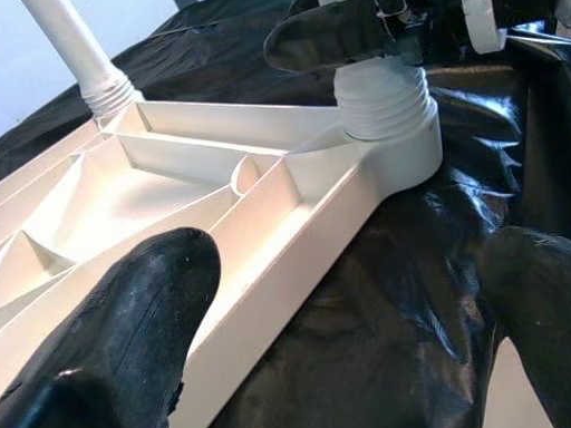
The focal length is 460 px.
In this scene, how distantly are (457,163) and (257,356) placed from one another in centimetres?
15.2

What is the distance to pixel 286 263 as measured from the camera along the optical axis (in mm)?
203

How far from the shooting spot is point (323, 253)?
0.219 meters

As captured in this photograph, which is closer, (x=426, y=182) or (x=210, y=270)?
(x=210, y=270)

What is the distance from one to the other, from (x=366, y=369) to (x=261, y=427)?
4.7 cm

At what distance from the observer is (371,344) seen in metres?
0.182

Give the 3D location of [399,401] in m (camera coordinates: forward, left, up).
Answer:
(0.160, -0.042, -0.068)

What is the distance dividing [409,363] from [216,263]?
0.104m

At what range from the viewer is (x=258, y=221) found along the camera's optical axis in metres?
0.246

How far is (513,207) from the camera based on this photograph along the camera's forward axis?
0.237 m

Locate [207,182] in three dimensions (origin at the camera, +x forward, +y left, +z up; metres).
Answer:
(0.321, 0.054, 0.023)

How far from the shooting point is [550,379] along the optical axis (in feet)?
0.248

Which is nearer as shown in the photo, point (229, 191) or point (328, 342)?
point (328, 342)

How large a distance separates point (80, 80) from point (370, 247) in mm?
311

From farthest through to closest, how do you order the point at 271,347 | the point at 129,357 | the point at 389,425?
the point at 271,347
the point at 389,425
the point at 129,357

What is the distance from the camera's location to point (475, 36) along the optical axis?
17.1 cm

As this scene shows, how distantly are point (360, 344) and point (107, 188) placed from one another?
0.265m

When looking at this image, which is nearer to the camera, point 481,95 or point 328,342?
point 328,342

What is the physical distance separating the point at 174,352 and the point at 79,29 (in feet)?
1.245

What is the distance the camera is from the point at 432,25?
18.0 cm

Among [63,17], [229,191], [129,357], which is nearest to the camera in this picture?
[129,357]

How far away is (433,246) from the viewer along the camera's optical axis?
0.686 feet

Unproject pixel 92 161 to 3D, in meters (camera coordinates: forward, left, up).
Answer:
(0.387, 0.163, 0.045)
